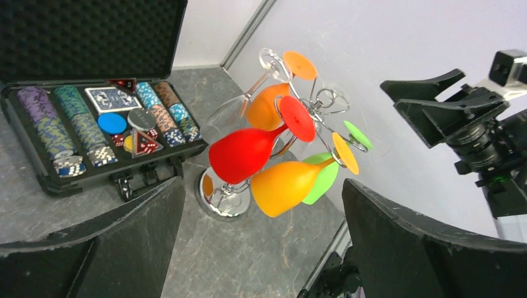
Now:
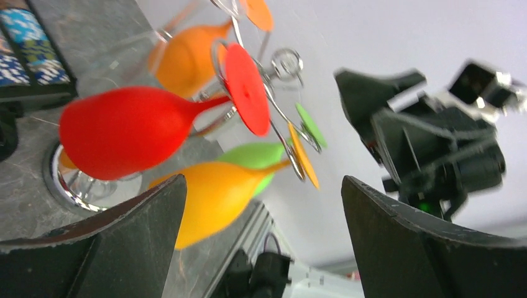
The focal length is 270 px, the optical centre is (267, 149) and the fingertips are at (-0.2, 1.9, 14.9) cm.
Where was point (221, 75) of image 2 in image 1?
[280, 113]
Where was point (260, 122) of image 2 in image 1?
[308, 135]
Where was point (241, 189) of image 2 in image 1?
[305, 177]
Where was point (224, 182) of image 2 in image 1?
[293, 174]
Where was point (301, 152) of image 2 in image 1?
[341, 147]
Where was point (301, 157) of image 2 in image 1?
[340, 150]
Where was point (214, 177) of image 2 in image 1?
[286, 171]
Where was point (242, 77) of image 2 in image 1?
[292, 112]
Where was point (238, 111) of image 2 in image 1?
[291, 131]
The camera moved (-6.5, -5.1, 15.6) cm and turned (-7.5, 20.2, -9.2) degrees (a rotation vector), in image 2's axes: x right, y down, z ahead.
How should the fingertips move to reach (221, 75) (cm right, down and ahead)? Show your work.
In image 1: (280, 113)
Lens distortion: small
With the camera's turn undone = (280, 113) rotated by (7.5, -20.2, 9.2) degrees = (191, 68)
Parallax in x = 191 − 221 = -30 px
Pixels from centre = 191 − 267 = -76 px
Depth = (focal length × move right − pixels from centre × move ahead) / parallax = (270 × (-6.5) − (-76) × 15.6) / (-30) = (-1755 − (-1185.6)) / (-30) = -569.4 / (-30) = 19.0 cm
Right of the camera = (x − centre x) × depth / focal length = (221 − 267) × 19.0 / 270 = -3.2 cm
Down from the camera = (y − centre y) × depth / focal length = (75 − 149) × 19.0 / 270 = -5.2 cm
From the fingertips = (right, down, depth) − fingertips = (-3.2, -5.2, 19.0) − (-0.2, 1.9, 14.9) = (-3.0, -7.1, 4.1) cm
Would the fingertips close on that exact spot? no
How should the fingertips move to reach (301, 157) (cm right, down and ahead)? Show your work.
In image 1: (340, 150)
Lens distortion: small
With the camera's turn undone = (340, 150) rotated by (7.5, -20.2, 9.2) degrees = (245, 119)
Parallax in x = 245 − 301 = -56 px
Pixels from centre = 245 − 267 = -22 px
Depth = (focal length × move right − pixels from centre × move ahead) / parallax = (270 × (-6.5) − (-22) × 15.6) / (-56) = (-1755 − (-343.2)) / (-56) = -1411.8 / (-56) = 25.2 cm
Right of the camera = (x − centre x) × depth / focal length = (301 − 267) × 25.2 / 270 = 3.2 cm
Down from the camera = (y − centre y) × depth / focal length = (157 − 149) × 25.2 / 270 = 0.7 cm
From the fingertips = (right, down, depth) − fingertips = (3.2, 0.7, 25.2) − (-0.2, 1.9, 14.9) = (3.4, -1.2, 10.3) cm
Would the fingertips close on that exact spot? no
